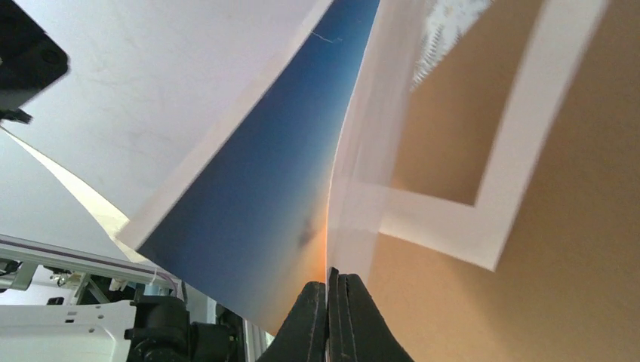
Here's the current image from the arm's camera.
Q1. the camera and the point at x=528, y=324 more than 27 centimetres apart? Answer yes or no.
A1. No

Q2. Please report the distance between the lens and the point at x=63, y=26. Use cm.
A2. ~44.8 centimetres

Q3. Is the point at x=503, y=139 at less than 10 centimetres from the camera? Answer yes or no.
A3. No

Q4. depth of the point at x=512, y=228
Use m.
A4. ~0.239 metres

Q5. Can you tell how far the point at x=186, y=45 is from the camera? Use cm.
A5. ~49.8 centimetres

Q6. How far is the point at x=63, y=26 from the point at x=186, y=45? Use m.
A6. ~0.160 metres

